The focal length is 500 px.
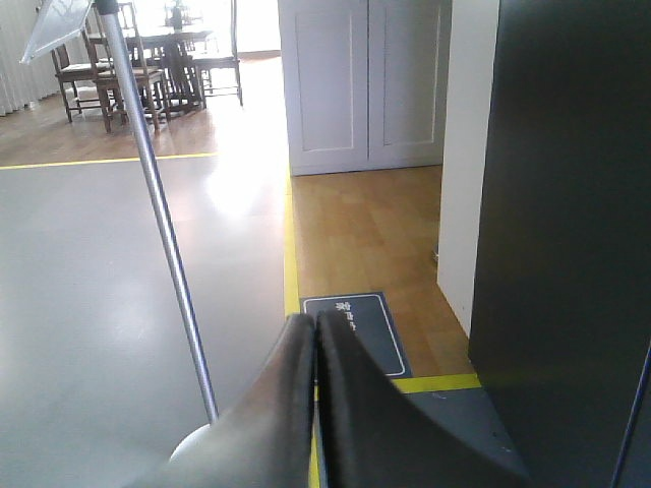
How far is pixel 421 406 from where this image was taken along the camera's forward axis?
133.2 centimetres

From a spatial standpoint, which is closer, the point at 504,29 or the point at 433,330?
the point at 504,29

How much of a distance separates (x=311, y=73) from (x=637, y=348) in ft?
7.550

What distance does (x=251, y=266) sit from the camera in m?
2.058

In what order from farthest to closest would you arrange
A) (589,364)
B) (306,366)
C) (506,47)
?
(506,47) → (589,364) → (306,366)

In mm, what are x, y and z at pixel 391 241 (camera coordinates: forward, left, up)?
(2157, -342, -76)

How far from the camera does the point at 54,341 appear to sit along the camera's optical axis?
173.2cm

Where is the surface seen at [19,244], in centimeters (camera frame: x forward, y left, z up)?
(244.9, 142.5, -9.9)

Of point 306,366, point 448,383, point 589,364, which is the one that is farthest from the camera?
point 448,383

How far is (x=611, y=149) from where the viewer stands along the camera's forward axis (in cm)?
73.5

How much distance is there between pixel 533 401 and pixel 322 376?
1.114m

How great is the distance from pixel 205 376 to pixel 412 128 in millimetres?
2207

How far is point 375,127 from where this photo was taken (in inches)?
113.29

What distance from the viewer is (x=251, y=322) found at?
172.0 centimetres

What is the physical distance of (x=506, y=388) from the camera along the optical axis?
1.197 meters

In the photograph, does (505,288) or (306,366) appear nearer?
(306,366)

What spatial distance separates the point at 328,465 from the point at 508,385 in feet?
4.031

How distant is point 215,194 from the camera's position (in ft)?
9.238

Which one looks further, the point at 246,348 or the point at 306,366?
the point at 246,348

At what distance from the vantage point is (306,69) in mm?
2722

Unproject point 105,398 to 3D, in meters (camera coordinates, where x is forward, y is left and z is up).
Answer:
(1.470, 0.605, -0.510)

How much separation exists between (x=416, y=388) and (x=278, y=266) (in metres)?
0.827

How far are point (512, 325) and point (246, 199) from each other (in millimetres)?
1814
